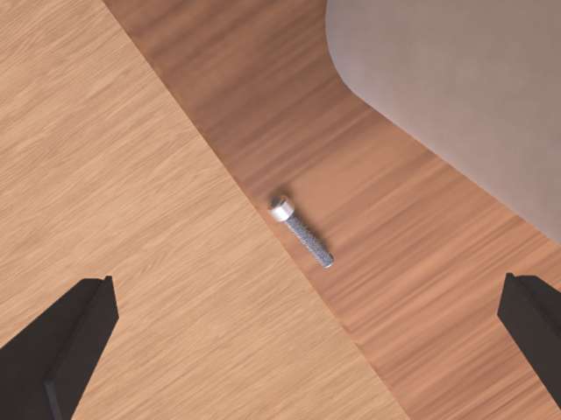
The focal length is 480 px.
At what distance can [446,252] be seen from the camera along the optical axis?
0.583ft

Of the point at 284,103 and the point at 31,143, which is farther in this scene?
the point at 31,143

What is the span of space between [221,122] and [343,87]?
0.04 meters

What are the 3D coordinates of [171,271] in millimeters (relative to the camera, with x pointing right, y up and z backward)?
(-262, -148, -1165)

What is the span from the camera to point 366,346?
18.5 cm

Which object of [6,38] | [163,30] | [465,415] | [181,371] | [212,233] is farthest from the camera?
[181,371]

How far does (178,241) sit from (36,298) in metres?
0.35

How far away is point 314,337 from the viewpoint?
132.5cm

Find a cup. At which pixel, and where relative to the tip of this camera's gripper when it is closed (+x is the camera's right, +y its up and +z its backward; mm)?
(465, 87), offset (17, 35, 48)

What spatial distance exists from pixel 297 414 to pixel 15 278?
0.84m

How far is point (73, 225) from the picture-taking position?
1075mm

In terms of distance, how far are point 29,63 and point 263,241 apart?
62.8cm

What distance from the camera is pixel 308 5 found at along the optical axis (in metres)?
0.14

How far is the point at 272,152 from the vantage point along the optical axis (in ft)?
0.49

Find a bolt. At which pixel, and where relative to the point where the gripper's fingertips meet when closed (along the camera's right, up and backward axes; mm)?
[299, 228], offset (-1, 14, -43)

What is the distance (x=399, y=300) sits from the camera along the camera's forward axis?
18.1cm

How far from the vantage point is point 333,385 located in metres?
1.40

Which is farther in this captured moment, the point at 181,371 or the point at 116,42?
the point at 181,371

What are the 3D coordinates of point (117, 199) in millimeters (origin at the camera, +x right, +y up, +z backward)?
(-361, 24, -1076)
